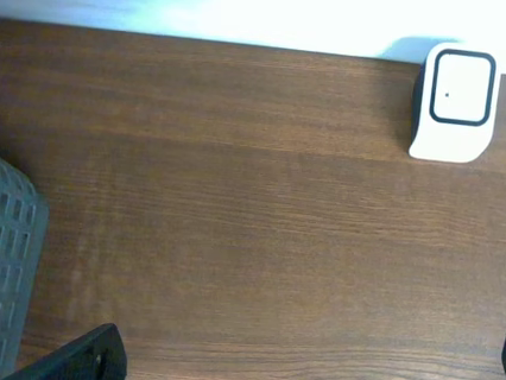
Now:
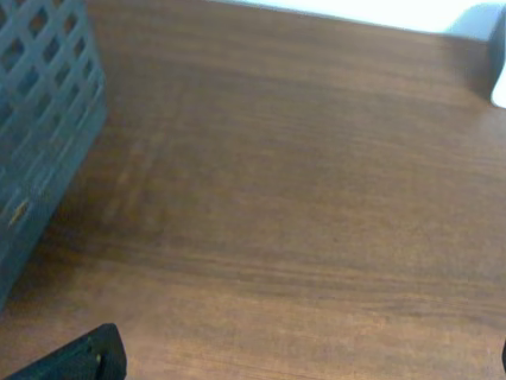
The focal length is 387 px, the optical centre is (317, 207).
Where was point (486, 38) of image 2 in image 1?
[418, 64]
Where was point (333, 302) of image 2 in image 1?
[253, 374]
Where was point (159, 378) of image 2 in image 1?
out of view
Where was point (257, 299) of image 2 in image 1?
[196, 377]
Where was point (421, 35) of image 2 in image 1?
[350, 64]
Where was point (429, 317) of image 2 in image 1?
out of view
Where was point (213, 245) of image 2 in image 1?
[158, 333]
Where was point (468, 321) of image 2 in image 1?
out of view
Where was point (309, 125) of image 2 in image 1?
[234, 201]
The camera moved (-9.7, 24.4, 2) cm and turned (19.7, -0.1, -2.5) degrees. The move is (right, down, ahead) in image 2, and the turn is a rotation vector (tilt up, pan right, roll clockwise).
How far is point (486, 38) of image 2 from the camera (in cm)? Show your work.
Same point in image 1: (418, 64)
Lens distortion: small
With the camera's turn undone = (418, 64) rotated by (-19.7, 0.1, 2.5) degrees = (416, 207)
Shift in y = 207 − 38 = 169 px
Pixels from centre = 207 − 207 = 0 px
Depth = (focal length × move down − pixels from centre × move ahead) ÷ shift = (387 × 24.4 − 0 × 2) ÷ 169 = (9442.8 − 0) ÷ 169 = 9442.8 ÷ 169 = 55.9 cm
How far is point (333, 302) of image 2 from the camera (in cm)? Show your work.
Same point in image 1: (253, 374)
Lens distortion: small
With the camera's turn undone = (253, 374) rotated by (-19.7, 0.1, 2.5) degrees = (225, 564)
Shift in y = 564 − 302 = 262 px
Pixels from centre = 564 − 207 = 357 px
Depth = (focal length × move down − pixels from centre × move ahead) ÷ shift = (387 × 24.4 − 357 × 2) ÷ 262 = (9442.8 − 714) ÷ 262 = 8728.8 ÷ 262 = 33.3 cm
